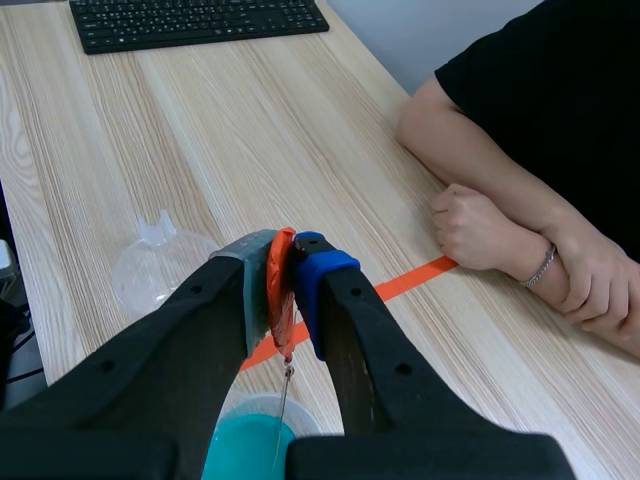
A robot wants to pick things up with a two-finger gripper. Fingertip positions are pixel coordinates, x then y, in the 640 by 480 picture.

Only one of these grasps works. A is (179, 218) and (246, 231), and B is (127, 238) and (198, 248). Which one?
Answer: B

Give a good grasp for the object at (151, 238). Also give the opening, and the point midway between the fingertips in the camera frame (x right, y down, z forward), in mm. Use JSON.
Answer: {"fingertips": [[134, 251], [187, 236]], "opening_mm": 52, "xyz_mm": [-168, 6, 397]}

